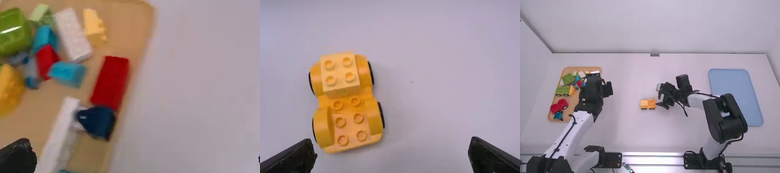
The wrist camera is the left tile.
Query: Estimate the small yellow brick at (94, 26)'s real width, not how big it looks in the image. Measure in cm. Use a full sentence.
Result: The real-world width of the small yellow brick at (94, 26) is close to 2.8 centimetres.
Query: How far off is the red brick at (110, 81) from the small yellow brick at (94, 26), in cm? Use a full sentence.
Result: The Euclidean distance from the small yellow brick at (94, 26) to the red brick at (110, 81) measures 8.5 centimetres.
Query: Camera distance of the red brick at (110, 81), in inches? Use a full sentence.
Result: The depth of the red brick at (110, 81) is 10.9 inches.
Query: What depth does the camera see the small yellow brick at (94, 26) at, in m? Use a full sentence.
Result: The z-distance from the camera to the small yellow brick at (94, 26) is 0.313 metres.
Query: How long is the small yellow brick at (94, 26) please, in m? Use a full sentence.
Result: The longest measurement of the small yellow brick at (94, 26) is around 0.049 metres.
